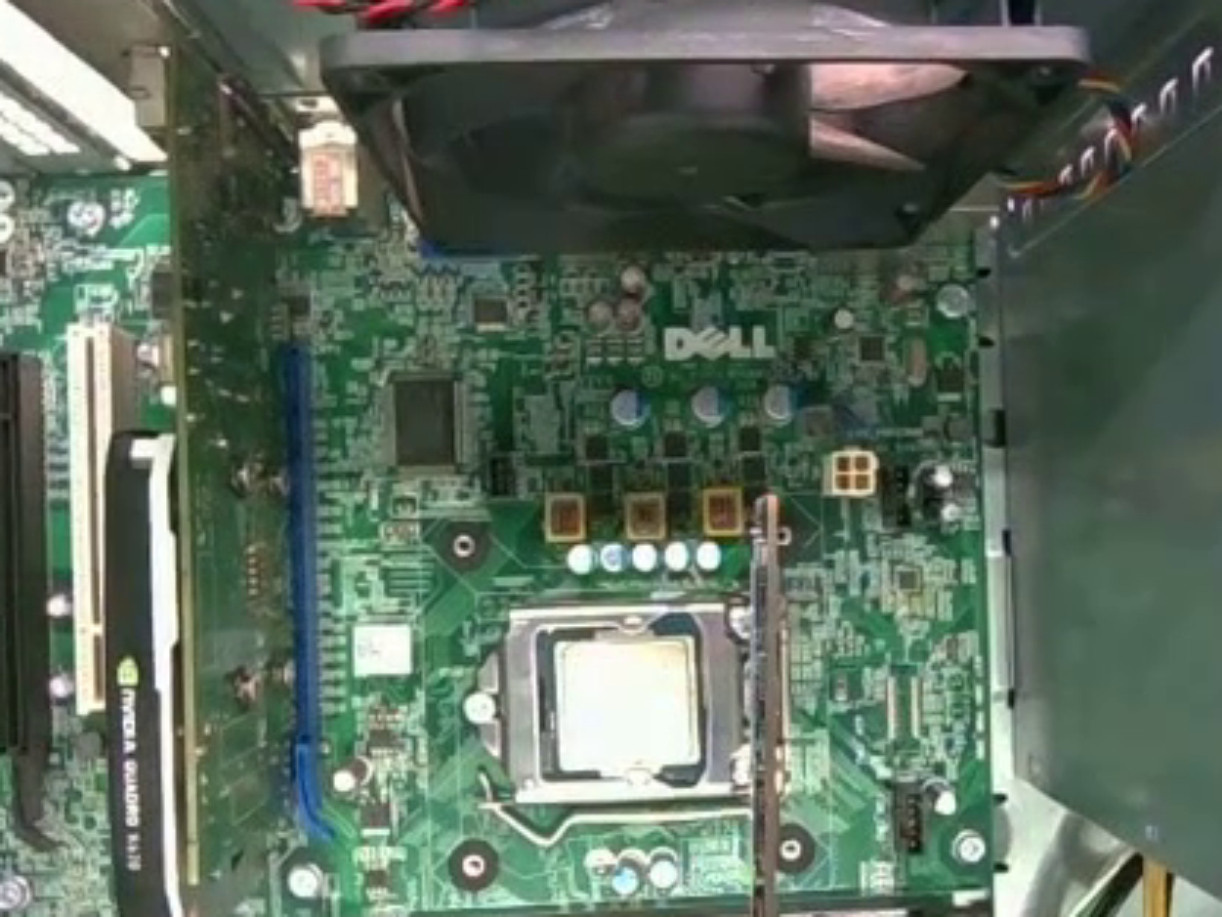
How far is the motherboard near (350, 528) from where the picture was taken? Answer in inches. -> Looks like 10.7 inches.
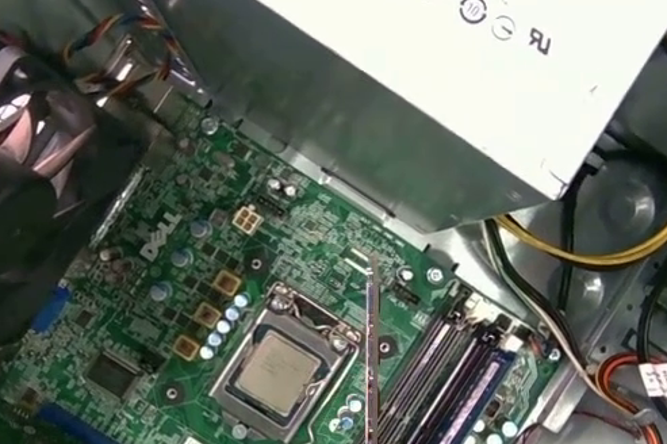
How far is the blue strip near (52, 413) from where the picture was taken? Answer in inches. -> Looks like 9.8 inches.
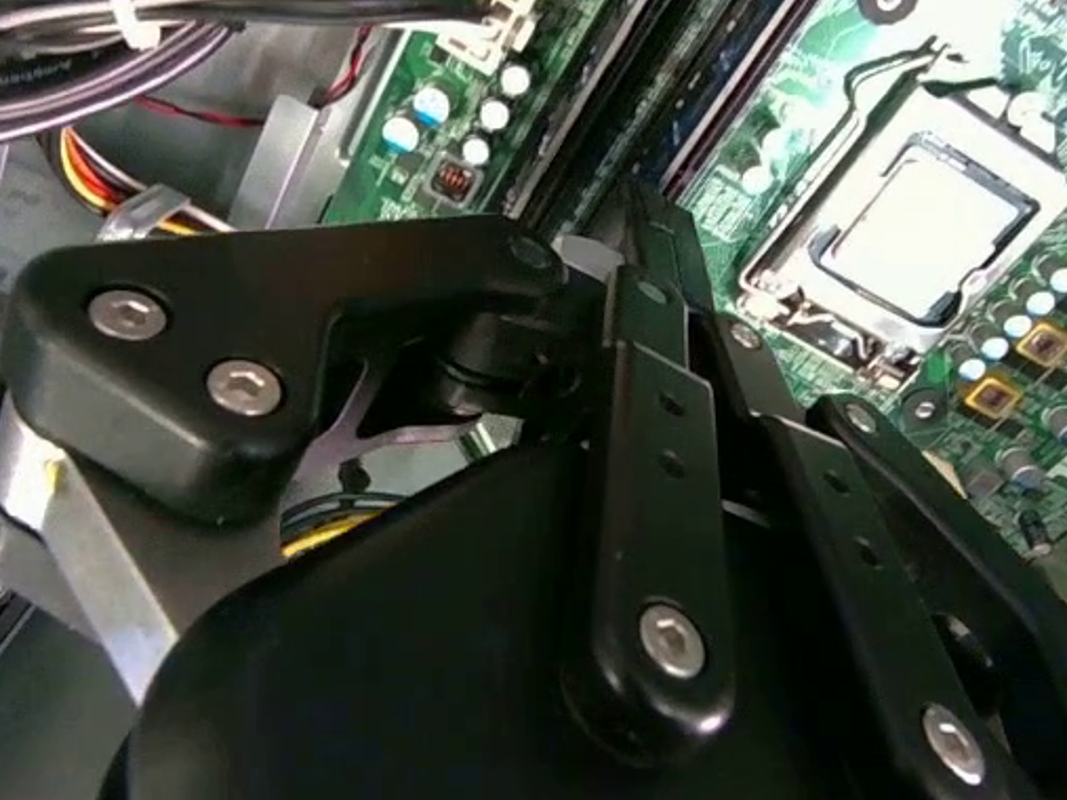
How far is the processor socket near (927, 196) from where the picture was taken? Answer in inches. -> Looks like 7.2 inches.
